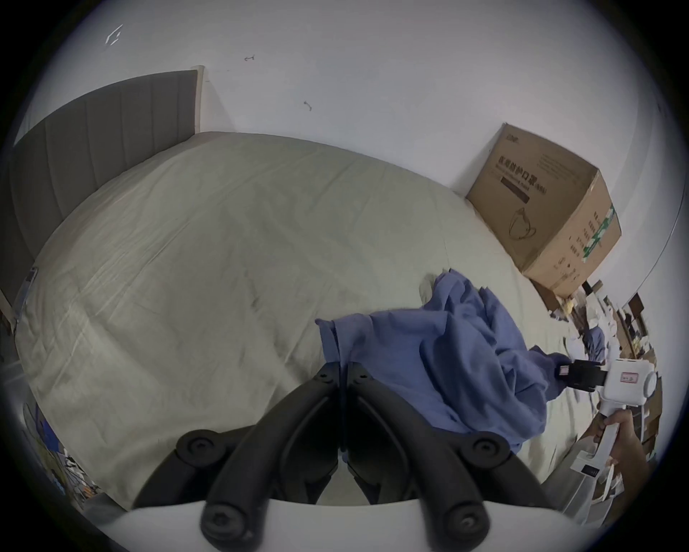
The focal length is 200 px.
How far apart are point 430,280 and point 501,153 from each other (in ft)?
3.034

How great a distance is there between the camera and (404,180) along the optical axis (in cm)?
72.1

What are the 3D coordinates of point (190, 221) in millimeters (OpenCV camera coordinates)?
(-271, -97, 284)

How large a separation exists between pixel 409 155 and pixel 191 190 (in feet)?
3.019

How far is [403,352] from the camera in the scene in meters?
0.228

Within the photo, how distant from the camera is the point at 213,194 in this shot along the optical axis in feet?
1.145

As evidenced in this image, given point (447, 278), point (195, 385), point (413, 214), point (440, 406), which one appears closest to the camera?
point (195, 385)

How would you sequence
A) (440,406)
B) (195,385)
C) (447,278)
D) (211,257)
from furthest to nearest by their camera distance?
(447,278) → (211,257) → (440,406) → (195,385)

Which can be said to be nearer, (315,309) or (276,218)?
(315,309)

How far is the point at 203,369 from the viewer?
16.1 cm

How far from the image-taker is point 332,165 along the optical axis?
2.006ft

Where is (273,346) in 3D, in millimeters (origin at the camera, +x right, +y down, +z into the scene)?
(-77, 75, 202)

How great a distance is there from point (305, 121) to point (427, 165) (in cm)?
63.2

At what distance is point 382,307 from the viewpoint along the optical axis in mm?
279

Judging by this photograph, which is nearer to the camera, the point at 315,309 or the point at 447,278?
the point at 315,309

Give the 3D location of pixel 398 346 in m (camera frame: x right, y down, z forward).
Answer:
(0.063, 0.082, 0.229)

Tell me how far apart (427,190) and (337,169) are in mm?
384

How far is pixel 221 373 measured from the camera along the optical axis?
0.165 meters

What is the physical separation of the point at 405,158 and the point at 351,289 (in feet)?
2.880

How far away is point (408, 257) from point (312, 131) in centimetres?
80.7

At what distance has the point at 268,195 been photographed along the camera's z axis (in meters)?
0.391

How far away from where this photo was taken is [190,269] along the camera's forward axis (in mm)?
228
